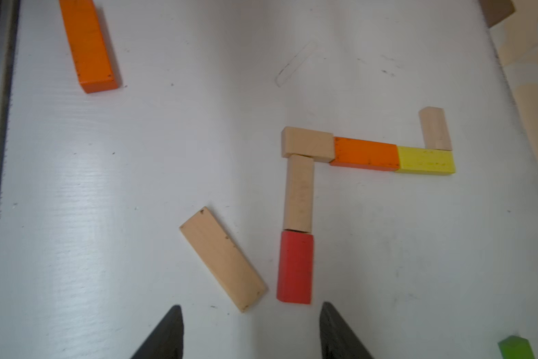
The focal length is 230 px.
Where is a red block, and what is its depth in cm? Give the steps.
Location: (296, 246)
Edges: (278, 265), (312, 268)
Apparent size = √((312 − 278)² + (268 − 265)²) = 34 px
True size ≈ 3.4 cm
Depth = focal length × true size / apparent size = 230 × 3.4 / 34 = 23.0 cm
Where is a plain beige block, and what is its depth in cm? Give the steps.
Location: (308, 143)
Edges: (281, 141), (334, 148)
Apparent size = √((334 − 281)² + (148 − 141)²) = 53 px
True size ≈ 6.4 cm
Depth = focal length × true size / apparent size = 230 × 6.4 / 53 = 27.8 cm
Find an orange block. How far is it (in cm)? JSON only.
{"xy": [88, 52], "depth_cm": 22.0}
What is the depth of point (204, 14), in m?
0.276
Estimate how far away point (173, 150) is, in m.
0.231
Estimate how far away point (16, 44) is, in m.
0.216
